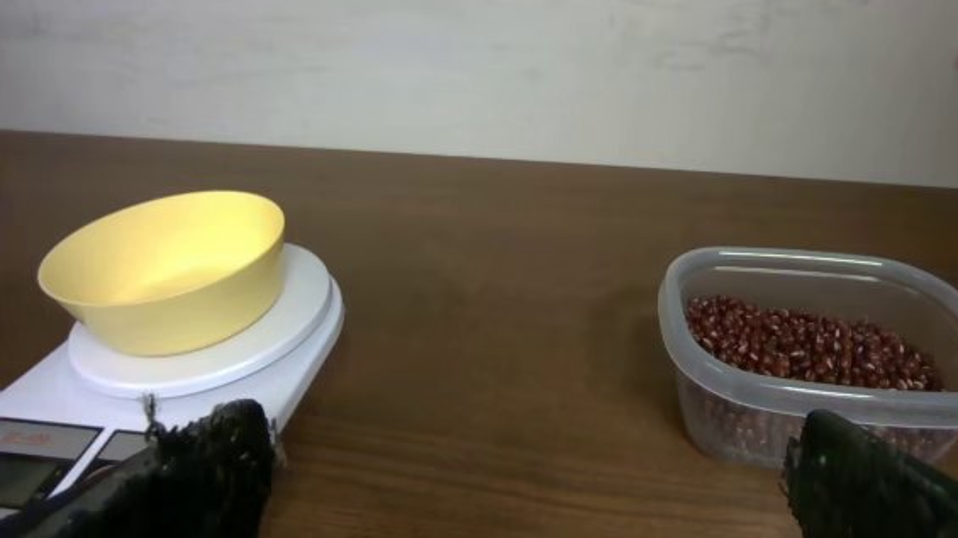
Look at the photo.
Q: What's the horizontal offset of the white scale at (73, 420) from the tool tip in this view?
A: 23.7 cm left or so.
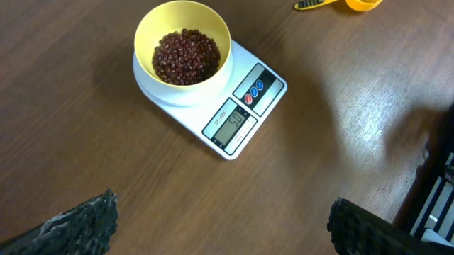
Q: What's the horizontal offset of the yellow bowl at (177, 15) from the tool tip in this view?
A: 6.8 cm left or so.
